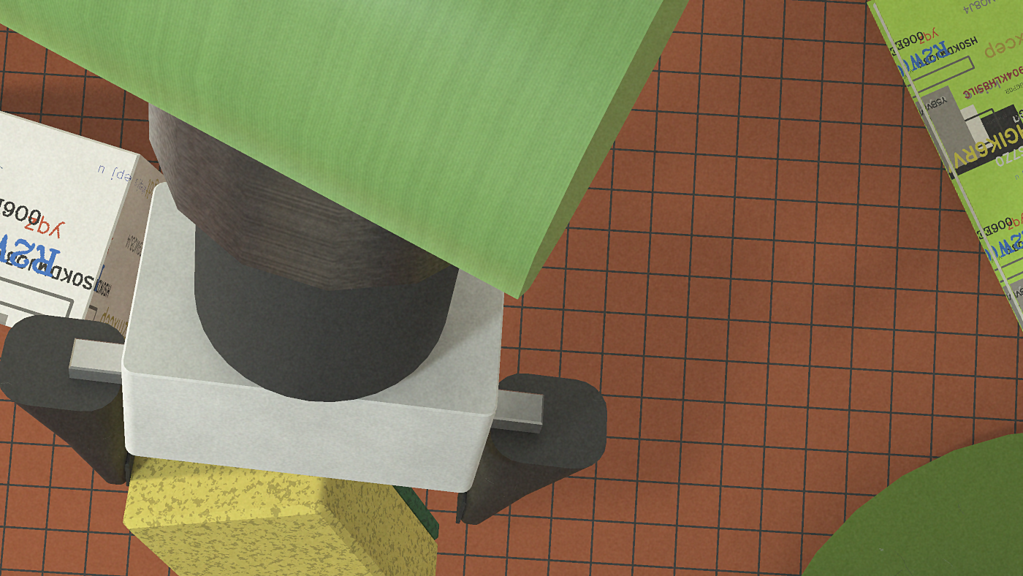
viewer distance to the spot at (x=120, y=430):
48.9 cm
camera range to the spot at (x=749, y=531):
69.5 cm
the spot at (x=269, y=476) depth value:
50.3 cm
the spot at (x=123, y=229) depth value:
63.7 cm
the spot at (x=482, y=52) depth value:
27.2 cm
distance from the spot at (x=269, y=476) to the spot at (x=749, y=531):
25.0 cm
